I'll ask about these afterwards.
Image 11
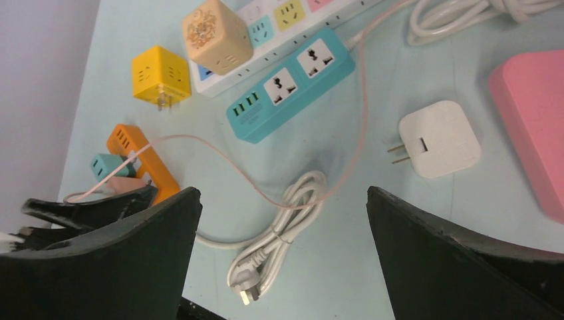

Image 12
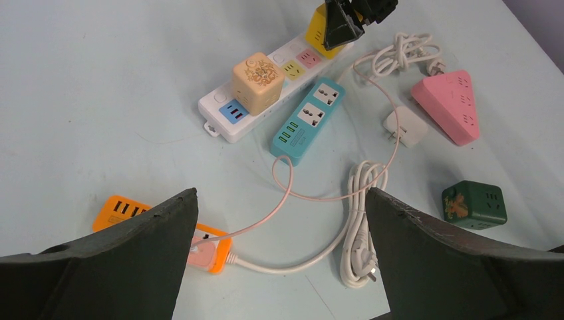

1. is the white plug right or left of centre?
right
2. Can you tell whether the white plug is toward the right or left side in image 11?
right
